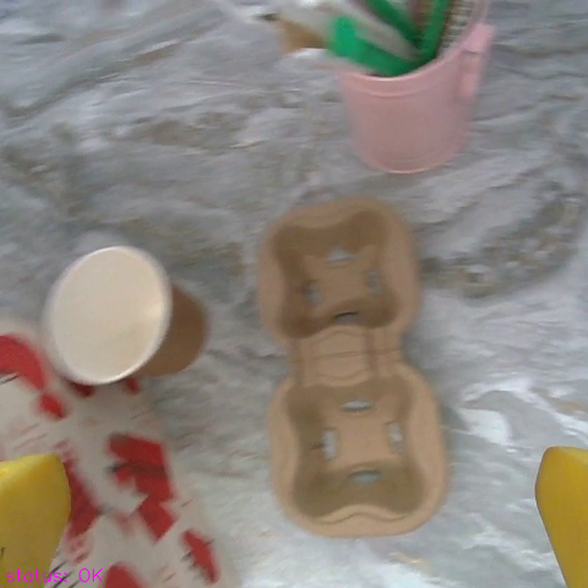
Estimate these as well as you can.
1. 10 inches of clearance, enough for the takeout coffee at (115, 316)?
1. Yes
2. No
1
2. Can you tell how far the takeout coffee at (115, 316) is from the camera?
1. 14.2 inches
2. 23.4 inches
1
